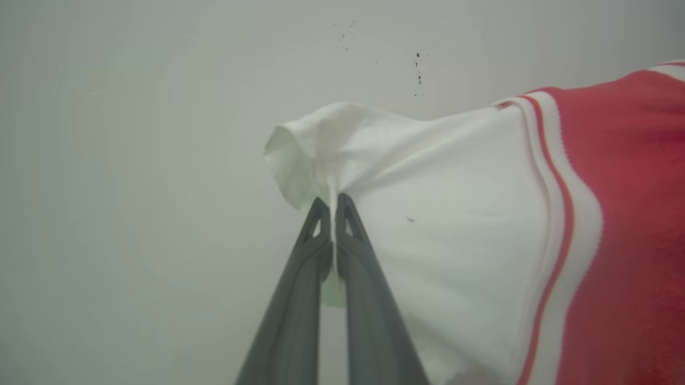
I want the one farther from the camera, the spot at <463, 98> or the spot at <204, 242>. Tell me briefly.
The spot at <204, 242> is more distant.
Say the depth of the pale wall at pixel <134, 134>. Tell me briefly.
It's about 36.9cm away.
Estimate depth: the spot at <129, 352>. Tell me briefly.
Roughly 40.4cm from the viewpoint.
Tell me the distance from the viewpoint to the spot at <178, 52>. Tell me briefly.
Maybe 36.3cm.
